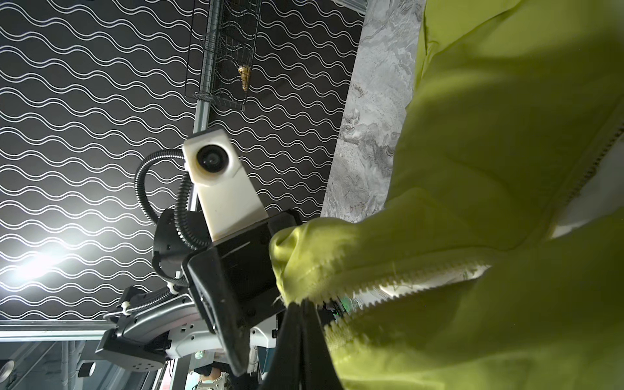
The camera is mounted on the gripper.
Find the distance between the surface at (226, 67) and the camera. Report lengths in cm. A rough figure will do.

About 60 centimetres from the camera.

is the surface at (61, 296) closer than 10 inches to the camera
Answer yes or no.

no

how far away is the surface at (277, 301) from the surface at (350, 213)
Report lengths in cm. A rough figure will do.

37 centimetres

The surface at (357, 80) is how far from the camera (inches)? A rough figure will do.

23 inches from the camera.

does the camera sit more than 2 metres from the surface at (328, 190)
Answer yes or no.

no

